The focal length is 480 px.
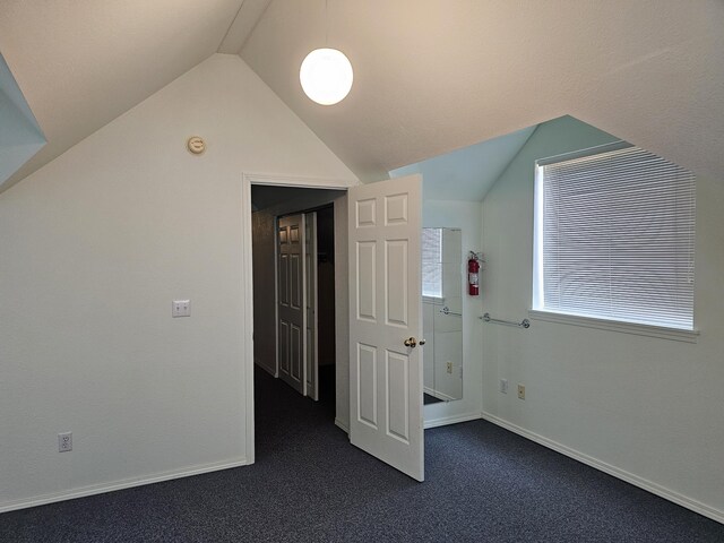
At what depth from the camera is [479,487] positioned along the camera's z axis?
305 cm

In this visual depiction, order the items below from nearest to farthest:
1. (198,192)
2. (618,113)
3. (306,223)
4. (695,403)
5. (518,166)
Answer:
(618,113) → (695,403) → (198,192) → (518,166) → (306,223)

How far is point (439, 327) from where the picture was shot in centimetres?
415

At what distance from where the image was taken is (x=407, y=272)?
10.4ft

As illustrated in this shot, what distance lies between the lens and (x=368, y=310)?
3.52m

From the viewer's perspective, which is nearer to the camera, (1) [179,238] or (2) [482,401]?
(1) [179,238]

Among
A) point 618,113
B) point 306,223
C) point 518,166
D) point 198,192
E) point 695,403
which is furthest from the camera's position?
point 306,223

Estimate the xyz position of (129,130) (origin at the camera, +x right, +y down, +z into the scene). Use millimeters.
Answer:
(-1464, -887, 3043)

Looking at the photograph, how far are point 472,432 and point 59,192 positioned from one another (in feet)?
11.2

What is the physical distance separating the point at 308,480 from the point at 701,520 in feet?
7.46

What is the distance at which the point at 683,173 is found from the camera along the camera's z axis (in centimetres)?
283

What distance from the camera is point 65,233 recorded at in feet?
9.52

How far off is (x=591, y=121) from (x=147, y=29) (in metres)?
2.03

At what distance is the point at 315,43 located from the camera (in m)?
2.75

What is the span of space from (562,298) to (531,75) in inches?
77.5

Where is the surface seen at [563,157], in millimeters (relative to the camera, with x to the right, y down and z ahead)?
(1471, -828, 3520)

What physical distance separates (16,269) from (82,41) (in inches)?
64.4

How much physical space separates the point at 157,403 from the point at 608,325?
3015 mm

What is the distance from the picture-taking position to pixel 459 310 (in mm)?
4156

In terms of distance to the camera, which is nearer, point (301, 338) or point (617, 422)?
point (617, 422)

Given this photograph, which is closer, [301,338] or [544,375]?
[544,375]

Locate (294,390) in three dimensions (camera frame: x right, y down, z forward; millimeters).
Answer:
(-728, 1291, 5227)

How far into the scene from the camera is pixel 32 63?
1694 millimetres
